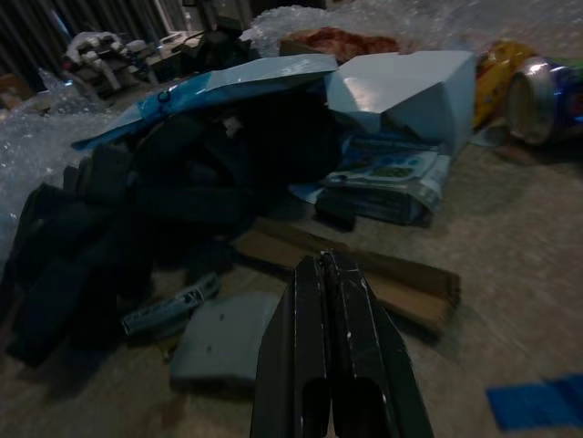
Where in the image can you see the brown cardboard strip?

(x=407, y=290)

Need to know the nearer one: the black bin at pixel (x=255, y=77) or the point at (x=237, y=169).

Not found

How far does the point at (x=240, y=78) sit from the point at (x=458, y=38)?

Approx. 23.4 cm

